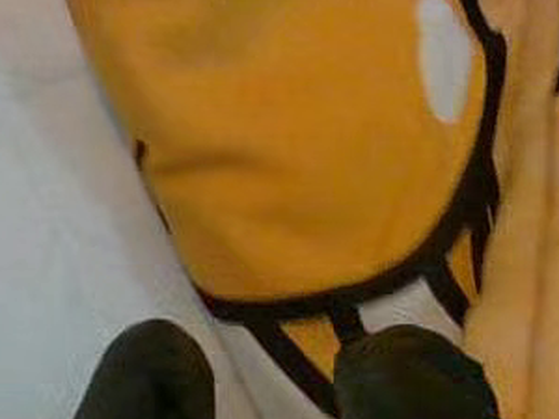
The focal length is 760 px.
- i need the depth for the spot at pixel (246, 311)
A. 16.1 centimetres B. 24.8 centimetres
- A. 16.1 centimetres
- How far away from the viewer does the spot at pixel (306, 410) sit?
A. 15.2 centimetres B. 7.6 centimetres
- A. 15.2 centimetres
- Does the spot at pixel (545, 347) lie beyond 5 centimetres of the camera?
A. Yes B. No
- A. Yes
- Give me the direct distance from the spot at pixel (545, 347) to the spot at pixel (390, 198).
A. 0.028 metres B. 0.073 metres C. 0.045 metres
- C. 0.045 metres
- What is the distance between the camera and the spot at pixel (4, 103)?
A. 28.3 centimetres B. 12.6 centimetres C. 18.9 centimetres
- C. 18.9 centimetres
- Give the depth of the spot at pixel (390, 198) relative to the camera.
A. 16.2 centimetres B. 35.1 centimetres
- A. 16.2 centimetres
